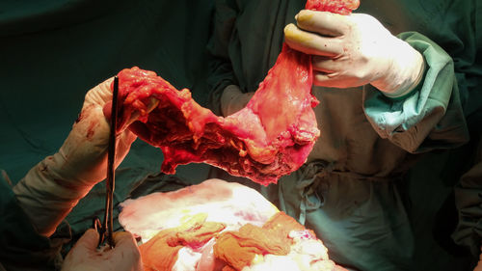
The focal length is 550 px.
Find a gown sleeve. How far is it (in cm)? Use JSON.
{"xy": [421, 105], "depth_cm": 78.5}
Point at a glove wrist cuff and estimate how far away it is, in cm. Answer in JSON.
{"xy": [402, 71], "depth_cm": 78.2}
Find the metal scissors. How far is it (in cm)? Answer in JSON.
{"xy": [110, 176], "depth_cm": 64.2}
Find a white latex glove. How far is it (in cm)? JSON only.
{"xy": [71, 165], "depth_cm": 64.0}
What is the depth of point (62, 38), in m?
1.028
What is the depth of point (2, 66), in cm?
97.6
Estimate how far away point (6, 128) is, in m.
0.986
